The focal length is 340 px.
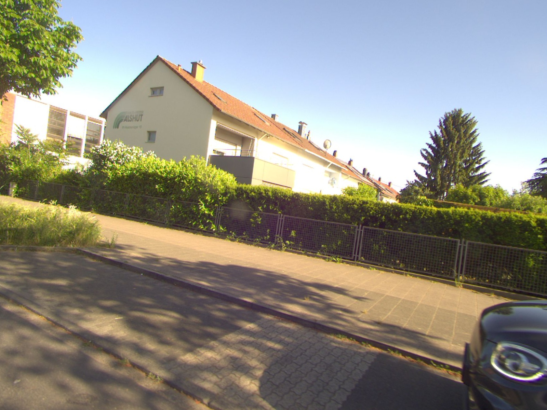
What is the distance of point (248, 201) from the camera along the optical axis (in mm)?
11231

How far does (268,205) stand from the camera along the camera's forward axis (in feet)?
35.9

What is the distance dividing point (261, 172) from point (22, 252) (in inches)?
468

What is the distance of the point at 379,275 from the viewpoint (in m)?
8.23

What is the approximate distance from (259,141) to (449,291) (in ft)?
55.0

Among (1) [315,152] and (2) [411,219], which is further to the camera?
(1) [315,152]

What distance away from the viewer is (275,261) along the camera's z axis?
331 inches

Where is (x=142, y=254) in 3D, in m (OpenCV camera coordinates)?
(-2.88, 1.05, 7.46)

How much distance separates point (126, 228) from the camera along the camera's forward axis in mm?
11425

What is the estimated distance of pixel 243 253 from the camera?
9.02 meters

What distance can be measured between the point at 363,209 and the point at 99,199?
1202 centimetres

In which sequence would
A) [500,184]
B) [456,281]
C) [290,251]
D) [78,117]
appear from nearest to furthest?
1. [456,281]
2. [290,251]
3. [500,184]
4. [78,117]

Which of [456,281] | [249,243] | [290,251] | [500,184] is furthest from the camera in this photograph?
[500,184]

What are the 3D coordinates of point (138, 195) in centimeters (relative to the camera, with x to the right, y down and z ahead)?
(-556, -38, 1399)

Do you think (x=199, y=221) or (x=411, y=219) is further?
(x=199, y=221)

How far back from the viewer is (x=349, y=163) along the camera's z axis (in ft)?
168

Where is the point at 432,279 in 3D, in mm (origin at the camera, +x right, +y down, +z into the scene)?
(3891, 1753, 8114)

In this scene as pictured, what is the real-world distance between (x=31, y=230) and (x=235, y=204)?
5.88 m

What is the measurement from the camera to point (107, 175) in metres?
15.1

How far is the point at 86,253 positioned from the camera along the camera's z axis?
23.0 ft

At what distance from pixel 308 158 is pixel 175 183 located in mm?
16888

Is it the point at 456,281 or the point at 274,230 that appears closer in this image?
the point at 456,281

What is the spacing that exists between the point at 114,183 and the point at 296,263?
1015 cm
